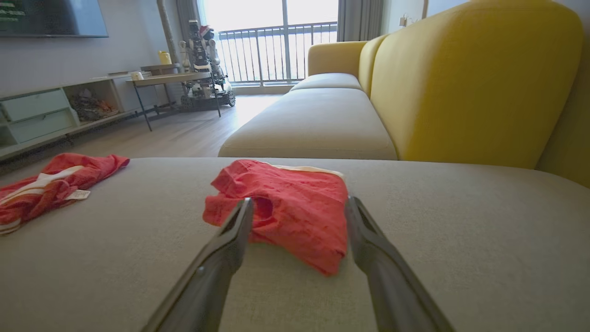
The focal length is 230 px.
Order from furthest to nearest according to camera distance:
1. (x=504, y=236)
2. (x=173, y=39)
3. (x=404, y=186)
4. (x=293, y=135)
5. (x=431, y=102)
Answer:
(x=173, y=39) → (x=293, y=135) → (x=431, y=102) → (x=404, y=186) → (x=504, y=236)

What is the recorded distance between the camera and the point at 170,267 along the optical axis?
0.822 feet

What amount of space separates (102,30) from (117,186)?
289.8 centimetres

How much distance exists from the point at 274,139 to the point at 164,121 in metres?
2.263

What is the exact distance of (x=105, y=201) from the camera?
37.9 cm

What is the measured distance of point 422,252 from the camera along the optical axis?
24.5 centimetres

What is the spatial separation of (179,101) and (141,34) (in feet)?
3.049

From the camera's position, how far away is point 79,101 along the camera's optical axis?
2.077 m

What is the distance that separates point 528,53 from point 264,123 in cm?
71.8

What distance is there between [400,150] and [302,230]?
56.9 centimetres

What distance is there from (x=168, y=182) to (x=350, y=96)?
3.633 ft

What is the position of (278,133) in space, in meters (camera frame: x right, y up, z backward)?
(-0.053, 0.105, -0.762)

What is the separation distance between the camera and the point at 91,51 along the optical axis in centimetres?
226.4

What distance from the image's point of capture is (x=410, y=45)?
0.686m

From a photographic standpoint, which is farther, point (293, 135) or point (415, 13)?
point (415, 13)

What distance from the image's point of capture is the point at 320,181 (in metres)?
0.311

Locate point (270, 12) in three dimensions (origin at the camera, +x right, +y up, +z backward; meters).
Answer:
(-0.383, 2.391, -3.546)

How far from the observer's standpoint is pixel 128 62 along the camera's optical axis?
8.768ft

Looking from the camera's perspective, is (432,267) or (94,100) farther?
(94,100)

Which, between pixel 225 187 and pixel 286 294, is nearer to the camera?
pixel 286 294

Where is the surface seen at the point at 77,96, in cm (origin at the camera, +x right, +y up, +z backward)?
(-204.5, 65.1, -207.4)

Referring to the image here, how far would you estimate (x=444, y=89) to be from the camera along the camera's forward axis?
51.6cm

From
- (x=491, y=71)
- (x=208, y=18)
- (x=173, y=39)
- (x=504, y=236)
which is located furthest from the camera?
(x=208, y=18)
